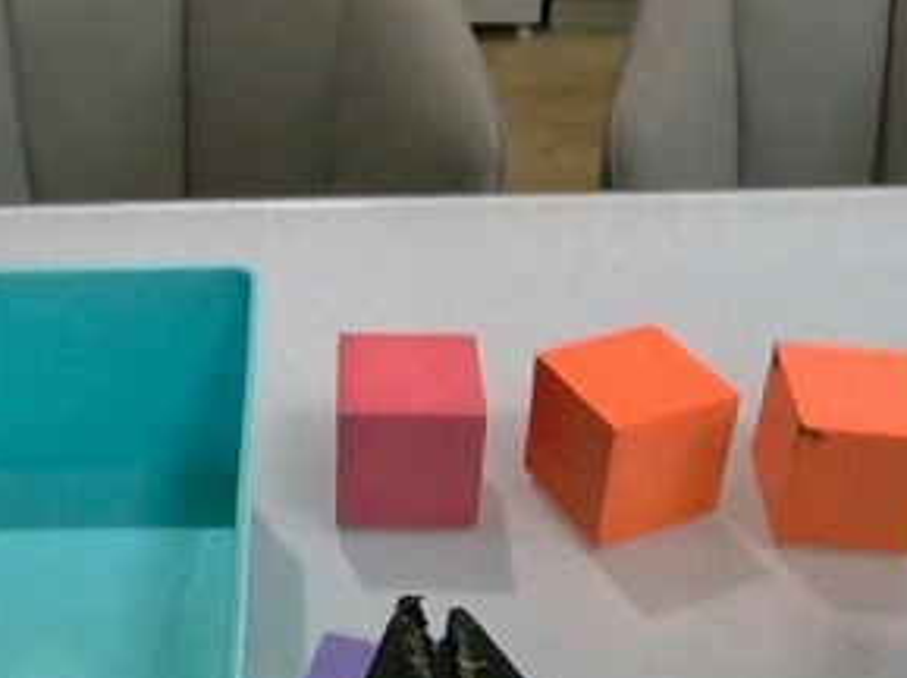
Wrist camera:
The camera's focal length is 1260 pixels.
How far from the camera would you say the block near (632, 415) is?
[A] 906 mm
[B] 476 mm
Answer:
B
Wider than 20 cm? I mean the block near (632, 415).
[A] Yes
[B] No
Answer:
B
